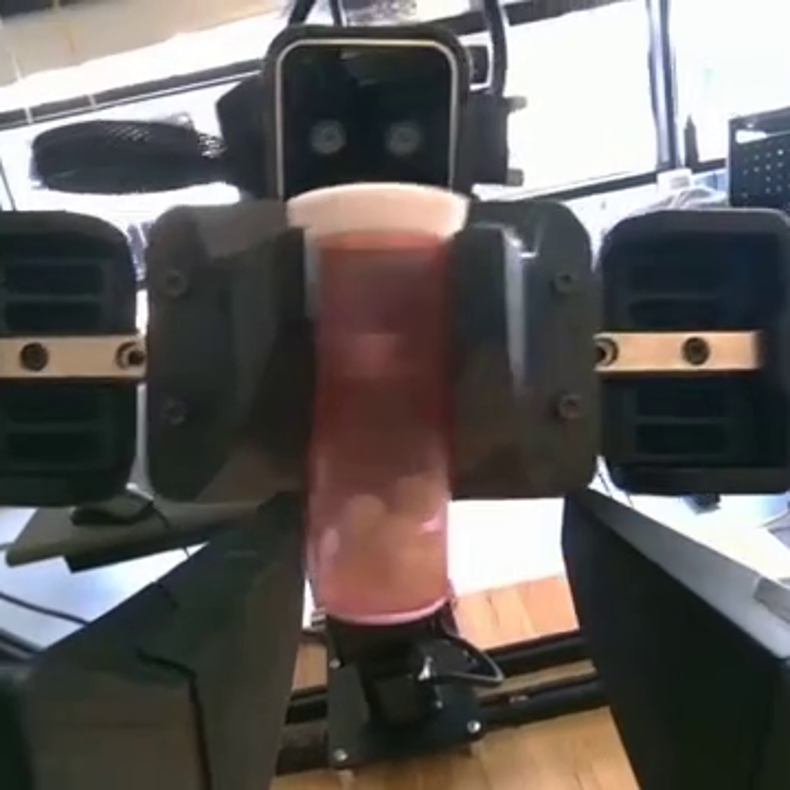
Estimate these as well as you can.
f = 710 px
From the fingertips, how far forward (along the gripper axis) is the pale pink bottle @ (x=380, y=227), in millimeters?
20 millimeters

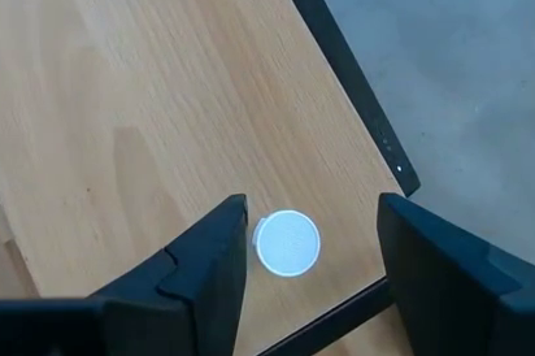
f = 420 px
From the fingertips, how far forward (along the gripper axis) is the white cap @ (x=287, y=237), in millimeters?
49 millimeters

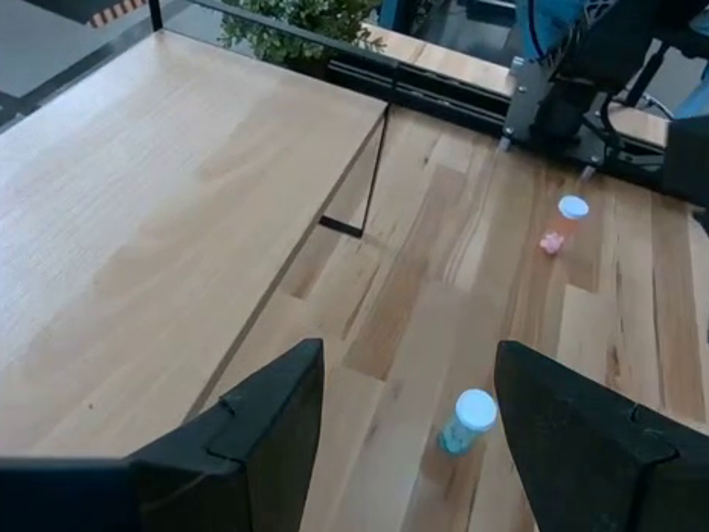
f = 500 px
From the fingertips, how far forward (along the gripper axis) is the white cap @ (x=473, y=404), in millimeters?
180 millimeters

